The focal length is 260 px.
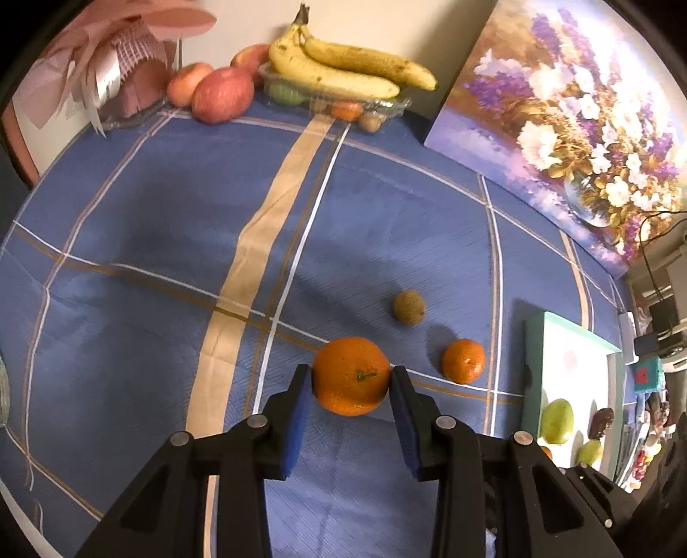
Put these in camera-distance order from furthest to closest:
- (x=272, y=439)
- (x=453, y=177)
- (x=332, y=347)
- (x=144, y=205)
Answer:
(x=453, y=177) → (x=144, y=205) → (x=332, y=347) → (x=272, y=439)

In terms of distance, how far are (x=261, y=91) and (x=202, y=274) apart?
10.79 inches

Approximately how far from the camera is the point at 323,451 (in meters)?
0.157

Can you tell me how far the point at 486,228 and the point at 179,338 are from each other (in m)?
0.322

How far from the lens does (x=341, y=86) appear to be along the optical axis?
0.734ft

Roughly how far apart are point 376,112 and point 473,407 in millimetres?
337

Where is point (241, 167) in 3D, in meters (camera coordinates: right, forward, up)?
(-0.102, 0.215, 0.129)

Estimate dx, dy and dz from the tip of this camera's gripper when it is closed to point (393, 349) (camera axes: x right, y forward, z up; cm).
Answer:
(3.5, 6.4, -0.1)

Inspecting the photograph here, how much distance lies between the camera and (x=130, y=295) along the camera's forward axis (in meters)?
0.152

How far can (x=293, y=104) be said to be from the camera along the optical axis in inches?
10.37

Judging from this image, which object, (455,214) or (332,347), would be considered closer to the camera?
(332,347)

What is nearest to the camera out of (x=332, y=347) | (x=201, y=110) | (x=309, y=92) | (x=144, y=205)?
(x=332, y=347)

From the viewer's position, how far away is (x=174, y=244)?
0.573 feet

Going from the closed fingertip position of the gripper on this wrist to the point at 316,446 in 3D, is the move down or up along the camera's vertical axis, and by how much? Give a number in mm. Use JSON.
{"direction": "down", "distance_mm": 62}

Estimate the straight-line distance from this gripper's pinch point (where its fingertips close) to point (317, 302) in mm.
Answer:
73

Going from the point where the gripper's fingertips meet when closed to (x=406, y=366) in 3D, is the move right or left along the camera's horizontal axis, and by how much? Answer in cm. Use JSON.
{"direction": "right", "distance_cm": 4.6}

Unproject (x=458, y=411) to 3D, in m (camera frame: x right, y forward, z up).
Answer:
(0.092, 0.191, -0.091)

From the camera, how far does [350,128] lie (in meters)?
0.276

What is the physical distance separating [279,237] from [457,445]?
0.185 m

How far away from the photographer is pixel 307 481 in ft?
0.483

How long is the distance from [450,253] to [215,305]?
0.212 m

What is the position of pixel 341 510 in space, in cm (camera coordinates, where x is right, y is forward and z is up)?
(-0.4, 14.4, -14.7)

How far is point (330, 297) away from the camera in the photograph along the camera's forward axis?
195 mm

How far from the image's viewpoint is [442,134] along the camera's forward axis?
0.926 ft

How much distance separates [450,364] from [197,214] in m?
0.239

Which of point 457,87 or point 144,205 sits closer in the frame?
point 144,205

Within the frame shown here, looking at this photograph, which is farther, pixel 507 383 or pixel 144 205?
pixel 507 383
